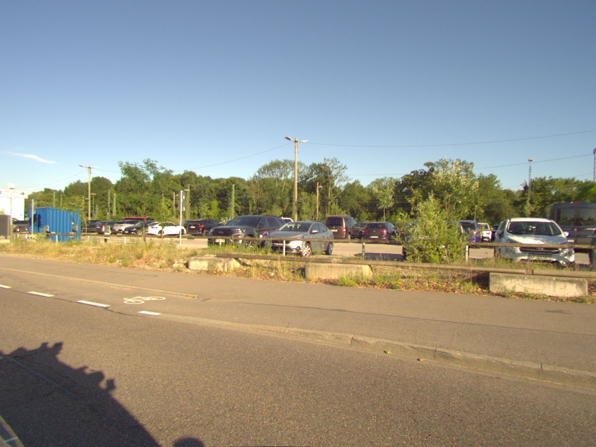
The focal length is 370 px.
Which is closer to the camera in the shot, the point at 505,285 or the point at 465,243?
the point at 505,285

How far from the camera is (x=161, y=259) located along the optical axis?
1345 cm

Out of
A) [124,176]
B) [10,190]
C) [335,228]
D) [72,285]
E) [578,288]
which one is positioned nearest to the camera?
[578,288]

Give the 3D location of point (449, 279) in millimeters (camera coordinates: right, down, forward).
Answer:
(3489, 1247, 8823)

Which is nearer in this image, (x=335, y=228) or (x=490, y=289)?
(x=490, y=289)

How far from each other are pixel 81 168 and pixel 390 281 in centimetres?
4728

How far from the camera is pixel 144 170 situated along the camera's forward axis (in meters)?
16.5

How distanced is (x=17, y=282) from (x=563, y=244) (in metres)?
14.5

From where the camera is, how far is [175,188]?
16969mm

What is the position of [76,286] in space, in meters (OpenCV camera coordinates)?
(-5.85, 1.62, 9.50)

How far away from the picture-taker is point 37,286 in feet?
30.4

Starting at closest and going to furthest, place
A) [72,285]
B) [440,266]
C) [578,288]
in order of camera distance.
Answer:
[578,288] → [440,266] → [72,285]

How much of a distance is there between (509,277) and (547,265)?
169 cm

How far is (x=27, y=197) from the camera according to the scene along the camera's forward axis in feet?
66.8

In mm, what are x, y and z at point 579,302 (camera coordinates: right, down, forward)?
(4816, 1321, 6693)

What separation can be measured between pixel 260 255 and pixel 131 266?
458 centimetres

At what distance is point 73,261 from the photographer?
14339mm

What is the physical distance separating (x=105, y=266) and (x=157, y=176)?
486cm

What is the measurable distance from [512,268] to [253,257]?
21.5ft

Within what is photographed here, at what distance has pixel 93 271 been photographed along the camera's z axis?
12.0 m

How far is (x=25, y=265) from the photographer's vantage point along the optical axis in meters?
13.6

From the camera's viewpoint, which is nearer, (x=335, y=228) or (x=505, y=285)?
(x=505, y=285)

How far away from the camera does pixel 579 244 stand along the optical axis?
31.9ft
